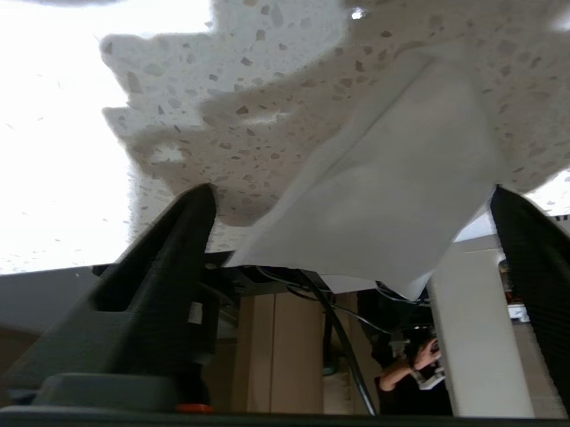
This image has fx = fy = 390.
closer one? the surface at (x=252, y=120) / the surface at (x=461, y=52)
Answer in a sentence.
The surface at (x=461, y=52) is closest.
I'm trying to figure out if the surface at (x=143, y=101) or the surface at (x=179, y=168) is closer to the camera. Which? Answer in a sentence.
The surface at (x=143, y=101) is closest.
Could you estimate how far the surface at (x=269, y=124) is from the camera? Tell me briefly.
About 0.103 metres from the camera.
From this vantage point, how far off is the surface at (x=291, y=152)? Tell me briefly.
Depth: 0.114 metres.
